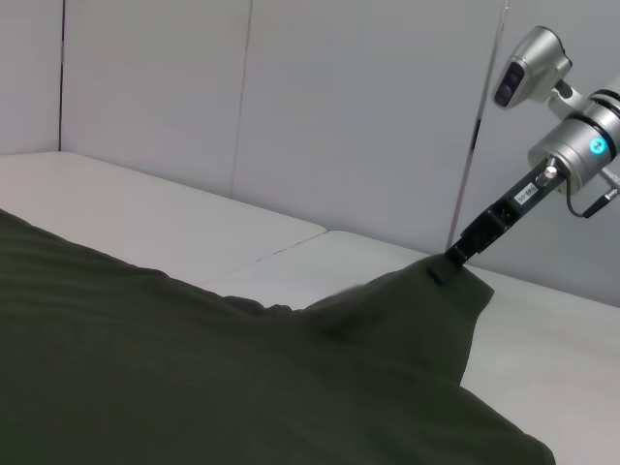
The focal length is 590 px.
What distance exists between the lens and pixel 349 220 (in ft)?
3.05

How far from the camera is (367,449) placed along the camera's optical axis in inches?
15.65

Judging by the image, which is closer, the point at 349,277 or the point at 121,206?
the point at 349,277

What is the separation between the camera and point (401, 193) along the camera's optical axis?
0.88 metres

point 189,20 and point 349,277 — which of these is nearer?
point 349,277

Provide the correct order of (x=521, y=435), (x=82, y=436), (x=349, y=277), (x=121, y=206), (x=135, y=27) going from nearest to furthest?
1. (x=82, y=436)
2. (x=521, y=435)
3. (x=349, y=277)
4. (x=121, y=206)
5. (x=135, y=27)

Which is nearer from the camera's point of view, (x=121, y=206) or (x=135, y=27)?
(x=121, y=206)

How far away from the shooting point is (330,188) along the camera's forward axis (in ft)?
3.06

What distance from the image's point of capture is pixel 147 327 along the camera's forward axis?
518 mm

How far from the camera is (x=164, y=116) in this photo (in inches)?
41.32

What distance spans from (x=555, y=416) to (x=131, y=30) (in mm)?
908

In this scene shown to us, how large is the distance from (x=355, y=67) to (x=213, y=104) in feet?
0.86

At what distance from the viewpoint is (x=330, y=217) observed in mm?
944

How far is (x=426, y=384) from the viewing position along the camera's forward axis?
0.48m

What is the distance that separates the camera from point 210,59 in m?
0.99

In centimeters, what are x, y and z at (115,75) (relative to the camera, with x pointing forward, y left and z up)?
(107.5, 33.8, 29.2)

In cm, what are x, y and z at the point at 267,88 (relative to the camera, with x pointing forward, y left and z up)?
(95.0, 5.7, 23.8)

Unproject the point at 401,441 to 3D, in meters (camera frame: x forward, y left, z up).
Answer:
(0.411, -0.068, -0.142)

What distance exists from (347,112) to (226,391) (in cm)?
56.3

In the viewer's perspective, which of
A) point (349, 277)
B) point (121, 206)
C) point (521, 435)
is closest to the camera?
point (521, 435)

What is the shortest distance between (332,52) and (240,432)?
64.5 cm

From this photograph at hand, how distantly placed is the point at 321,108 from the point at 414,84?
0.15 meters

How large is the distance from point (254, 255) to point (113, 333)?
27.9 centimetres
